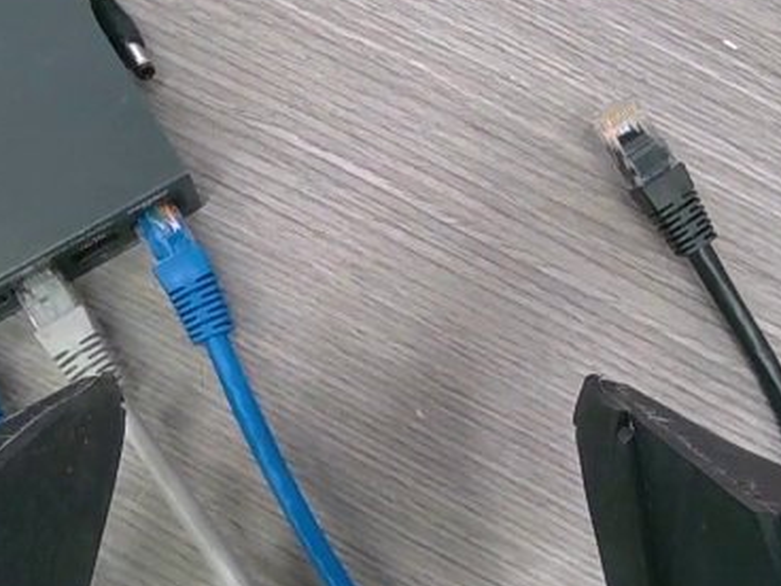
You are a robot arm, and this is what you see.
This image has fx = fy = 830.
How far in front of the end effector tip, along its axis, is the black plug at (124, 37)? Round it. Approx. 0.11 m
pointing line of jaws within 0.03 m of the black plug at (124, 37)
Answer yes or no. No
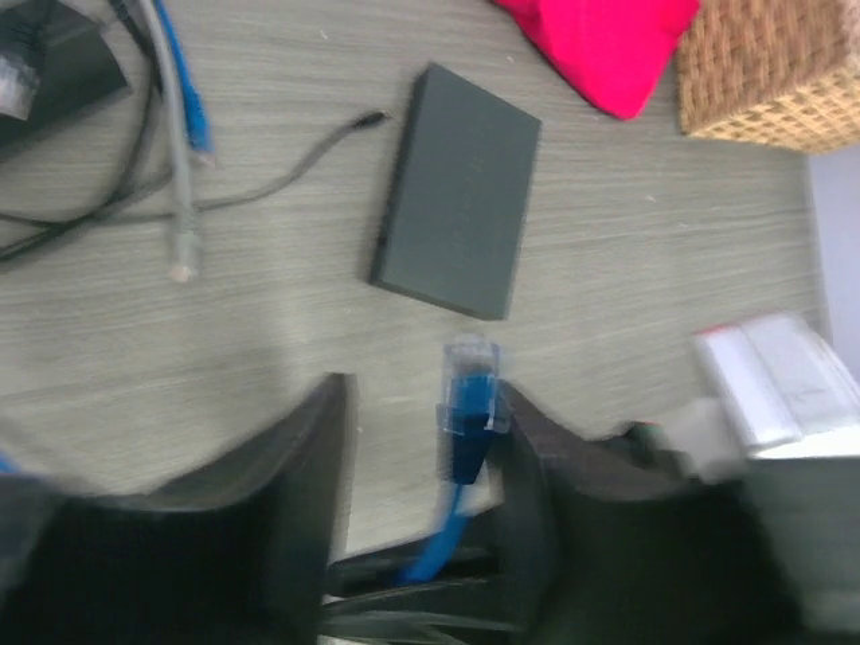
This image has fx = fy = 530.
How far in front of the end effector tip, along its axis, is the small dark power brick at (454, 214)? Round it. Approx. 0.21 m
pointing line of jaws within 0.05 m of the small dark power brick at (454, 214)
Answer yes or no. No
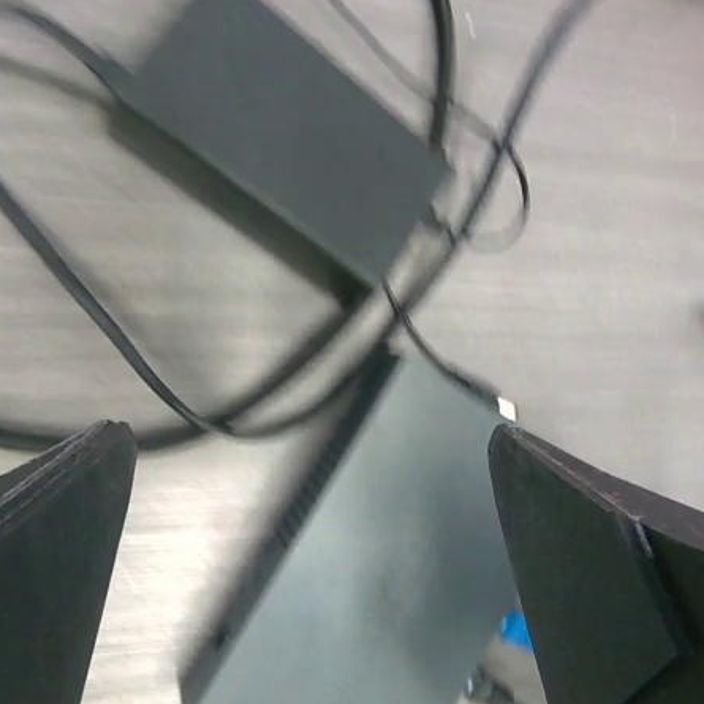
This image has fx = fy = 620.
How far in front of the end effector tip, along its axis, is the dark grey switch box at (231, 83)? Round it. Approx. 0.11 m
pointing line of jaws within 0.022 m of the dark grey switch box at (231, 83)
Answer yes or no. No
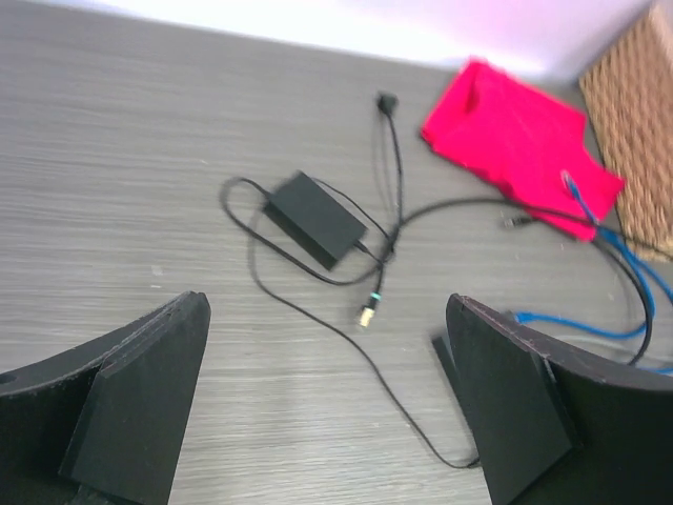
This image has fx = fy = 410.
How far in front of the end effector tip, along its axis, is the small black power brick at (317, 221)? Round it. Approx. 0.24 m
